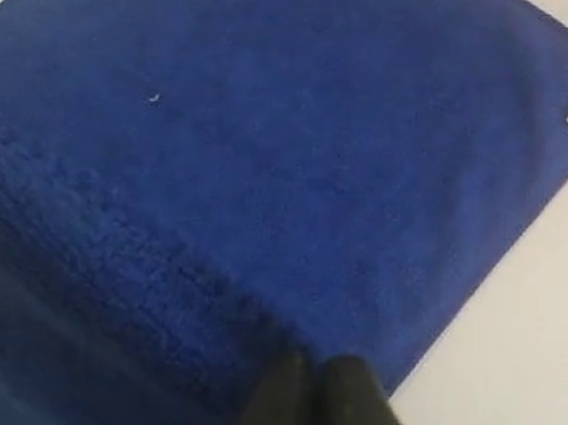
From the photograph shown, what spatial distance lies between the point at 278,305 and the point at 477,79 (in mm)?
173

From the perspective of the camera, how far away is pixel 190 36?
1.419 feet

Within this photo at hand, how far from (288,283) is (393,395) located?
0.071 meters

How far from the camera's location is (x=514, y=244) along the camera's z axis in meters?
0.403

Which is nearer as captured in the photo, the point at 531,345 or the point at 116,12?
the point at 531,345

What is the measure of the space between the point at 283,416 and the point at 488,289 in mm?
314

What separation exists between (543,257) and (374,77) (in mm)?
130

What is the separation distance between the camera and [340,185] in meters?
0.395

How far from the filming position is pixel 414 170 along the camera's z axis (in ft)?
1.321

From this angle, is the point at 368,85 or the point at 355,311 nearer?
the point at 355,311

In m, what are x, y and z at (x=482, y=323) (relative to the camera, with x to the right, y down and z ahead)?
(0.097, 0.054, 0.383)

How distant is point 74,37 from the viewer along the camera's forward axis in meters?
0.429

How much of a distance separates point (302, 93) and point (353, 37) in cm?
4.9

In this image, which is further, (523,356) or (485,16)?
(485,16)

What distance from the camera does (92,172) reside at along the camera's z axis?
0.394 m

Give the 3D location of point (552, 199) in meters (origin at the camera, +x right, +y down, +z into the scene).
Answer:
(0.143, -0.007, 0.417)

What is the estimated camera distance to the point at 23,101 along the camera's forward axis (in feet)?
1.343

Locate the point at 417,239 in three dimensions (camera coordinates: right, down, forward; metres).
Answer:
(0.065, 0.013, 0.384)

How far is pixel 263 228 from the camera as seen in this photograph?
38.2 cm

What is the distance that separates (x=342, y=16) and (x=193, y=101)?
0.101m

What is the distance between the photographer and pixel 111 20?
436 millimetres
